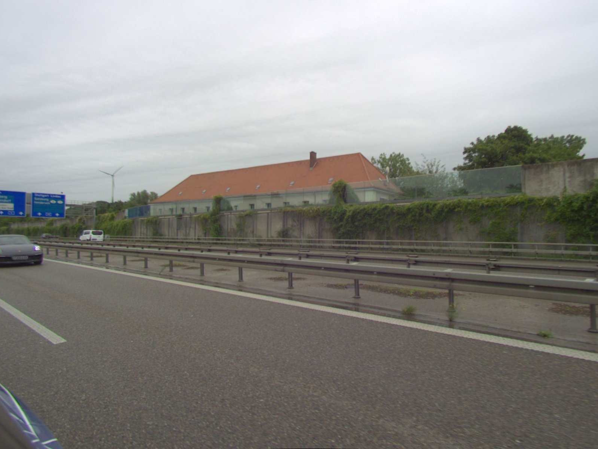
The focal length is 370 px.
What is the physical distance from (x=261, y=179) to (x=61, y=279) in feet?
151

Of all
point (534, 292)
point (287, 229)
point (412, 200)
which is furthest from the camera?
point (287, 229)

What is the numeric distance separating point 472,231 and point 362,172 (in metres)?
21.3

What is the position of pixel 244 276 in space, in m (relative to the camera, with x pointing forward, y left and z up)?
(11.59, 1.68, -1.57)

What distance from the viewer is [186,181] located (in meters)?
70.2

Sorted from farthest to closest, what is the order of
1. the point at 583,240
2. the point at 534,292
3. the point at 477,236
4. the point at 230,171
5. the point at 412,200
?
the point at 230,171
the point at 412,200
the point at 477,236
the point at 583,240
the point at 534,292

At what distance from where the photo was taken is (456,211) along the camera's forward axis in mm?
26548

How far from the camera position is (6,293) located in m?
9.23

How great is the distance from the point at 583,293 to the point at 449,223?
23825 mm

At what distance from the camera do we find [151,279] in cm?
1113

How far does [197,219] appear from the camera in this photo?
50805 millimetres

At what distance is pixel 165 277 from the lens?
11.9 m

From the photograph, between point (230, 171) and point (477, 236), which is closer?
point (477, 236)

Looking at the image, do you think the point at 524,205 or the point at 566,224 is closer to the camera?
the point at 566,224

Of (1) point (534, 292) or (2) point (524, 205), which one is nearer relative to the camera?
(1) point (534, 292)

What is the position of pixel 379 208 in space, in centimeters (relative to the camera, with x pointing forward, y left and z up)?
(3085, -671, 130)

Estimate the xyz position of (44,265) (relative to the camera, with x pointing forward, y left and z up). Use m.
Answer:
(16.49, 10.92, -1.73)

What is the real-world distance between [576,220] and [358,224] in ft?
51.4

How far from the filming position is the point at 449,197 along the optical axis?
1086 inches

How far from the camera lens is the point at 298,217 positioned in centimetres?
3793

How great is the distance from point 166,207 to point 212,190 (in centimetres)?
1016

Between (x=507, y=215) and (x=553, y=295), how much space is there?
869 inches

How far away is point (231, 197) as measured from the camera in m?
56.6
